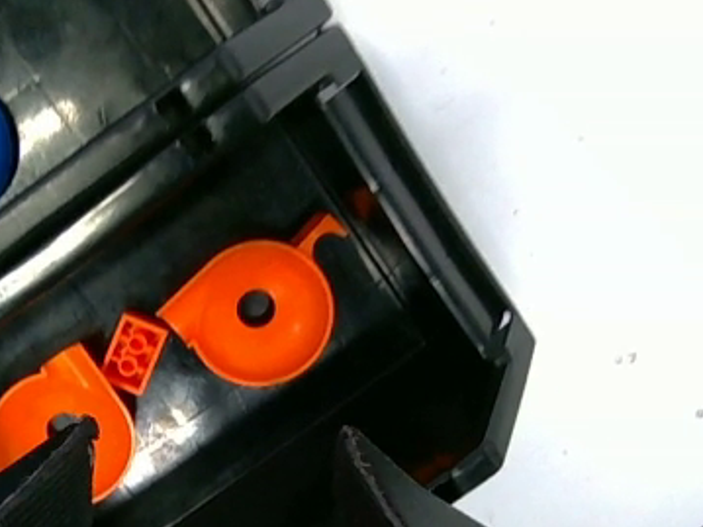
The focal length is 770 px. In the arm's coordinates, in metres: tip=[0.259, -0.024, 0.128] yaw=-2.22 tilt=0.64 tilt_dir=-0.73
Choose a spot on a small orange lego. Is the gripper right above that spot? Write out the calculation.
Small orange lego: pixel (138, 341)
Spot straight below the gripper: (207, 325)
Offset right in the image ≈ -0.023 m
Offset up in the image ≈ -0.008 m
Image right, in the arm's axes = (cos(yaw), sin(yaw)) = (cos(-2.22), sin(-2.22)) = (-0.605, -0.797)
Image up, in the arm's axes = (-sin(yaw), cos(yaw)) = (0.797, -0.605)
Move = offset right · image right + offset up · image up = -0.023 · (-0.605, -0.797) + (-0.008) · (0.797, -0.605) = (0.008, 0.023) m
New position = tip + move = (0.259, -0.024) + (0.008, 0.023) = (0.267, -0.001) m
Distance to move = √(0.008² + 0.023²) = 0.024 m
Lined up (within 0.02 m)? 0.024 ≥ 0.02, so no
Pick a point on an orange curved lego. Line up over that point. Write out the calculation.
Orange curved lego: pixel (255, 312)
Spot straight below the gripper: (207, 325)
Offset right in the image ≈ 0.017 m
Offset up in the image ≈ 0.003 m
Image right, in the arm's axes = (cos(yaw), sin(yaw)) = (cos(-2.22), sin(-2.22)) = (-0.605, -0.797)
Image up, in the arm's axes = (-sin(yaw), cos(yaw)) = (0.797, -0.605)
Move = offset right · image right + offset up · image up = 0.017 · (-0.605, -0.797) + 0.003 · (0.797, -0.605) = (-0.008, -0.015) m
New position = tip + move = (0.259, -0.024) + (-0.008, -0.015) = (0.251, -0.039) m
Distance to move = √((-0.008)² + (-0.015)²) = 0.017 m
Lined up already (within 0.02 m)? 0.017 < 0.02, so yes
